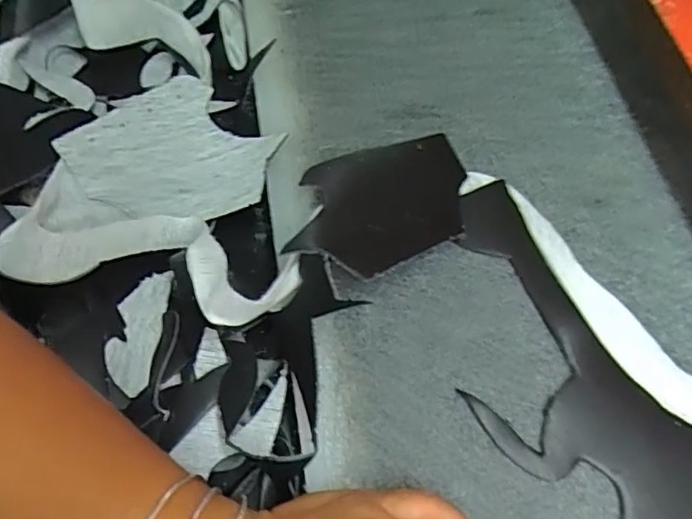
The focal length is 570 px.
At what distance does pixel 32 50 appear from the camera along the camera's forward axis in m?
0.430

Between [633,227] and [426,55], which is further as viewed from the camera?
[426,55]

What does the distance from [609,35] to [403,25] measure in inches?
6.03

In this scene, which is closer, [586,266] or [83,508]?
[83,508]

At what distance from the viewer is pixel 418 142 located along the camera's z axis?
0.389 metres

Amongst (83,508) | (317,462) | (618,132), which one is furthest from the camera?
(618,132)

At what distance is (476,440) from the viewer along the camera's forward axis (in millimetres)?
299

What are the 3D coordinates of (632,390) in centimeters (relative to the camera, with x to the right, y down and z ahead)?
(15.9, 7.2, 30.5)

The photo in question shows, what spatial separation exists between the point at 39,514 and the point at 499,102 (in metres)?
0.356

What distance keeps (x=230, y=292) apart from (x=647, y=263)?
249 millimetres

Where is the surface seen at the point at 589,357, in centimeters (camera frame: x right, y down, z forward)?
(13.8, 5.6, 31.3)

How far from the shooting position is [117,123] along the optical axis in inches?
15.25

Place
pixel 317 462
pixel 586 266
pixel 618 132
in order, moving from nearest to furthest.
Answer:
pixel 317 462 → pixel 586 266 → pixel 618 132

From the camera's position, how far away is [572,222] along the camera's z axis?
0.355 metres

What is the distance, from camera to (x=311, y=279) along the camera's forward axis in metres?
0.319

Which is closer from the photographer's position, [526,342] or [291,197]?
[526,342]

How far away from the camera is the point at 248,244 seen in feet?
1.299

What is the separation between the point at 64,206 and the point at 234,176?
10.7cm

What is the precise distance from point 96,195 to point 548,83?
0.320 meters

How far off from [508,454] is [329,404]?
0.100 meters

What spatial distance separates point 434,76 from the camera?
412 millimetres

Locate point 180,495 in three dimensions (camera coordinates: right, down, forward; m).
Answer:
(-0.072, 0.104, 0.253)

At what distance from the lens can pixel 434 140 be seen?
0.390 m
